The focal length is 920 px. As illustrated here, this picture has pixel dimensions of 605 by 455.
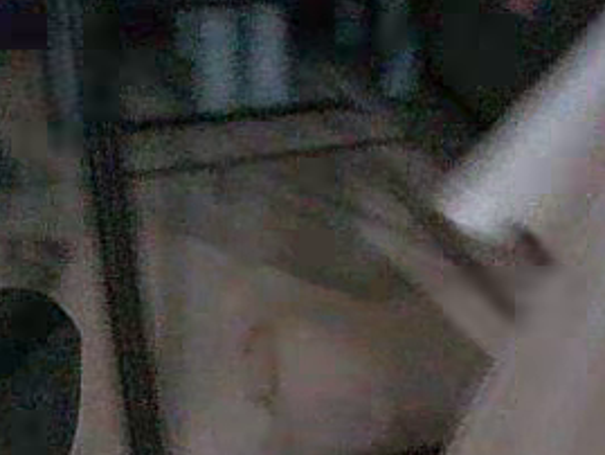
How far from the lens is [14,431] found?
8.0 centimetres

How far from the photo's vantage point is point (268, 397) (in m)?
1.029

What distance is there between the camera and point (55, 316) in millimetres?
96

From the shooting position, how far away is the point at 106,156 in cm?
73.9

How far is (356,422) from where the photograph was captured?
1.009 metres

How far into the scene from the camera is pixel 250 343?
1.099 m
